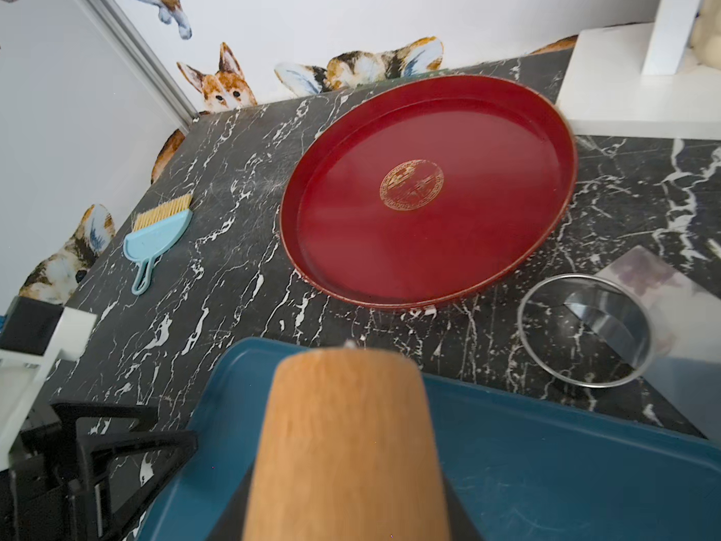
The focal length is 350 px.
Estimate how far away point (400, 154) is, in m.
0.421
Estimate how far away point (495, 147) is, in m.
0.369
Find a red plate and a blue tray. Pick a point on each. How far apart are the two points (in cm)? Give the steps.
Red plate: at (429, 191), depth ≈ 37.1 cm
Blue tray: at (557, 474), depth ≈ 20.5 cm
Difference in the image plane ≈ 18.2 cm
Depth difference = 37.1 − 20.5 = 16.6 cm
Total distance = √(difference in the image plane² + depth difference²) = √(18.2² + 16.6²) = 24.6 cm
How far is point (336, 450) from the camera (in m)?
0.065
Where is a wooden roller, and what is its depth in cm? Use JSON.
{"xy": [347, 474], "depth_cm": 6.3}
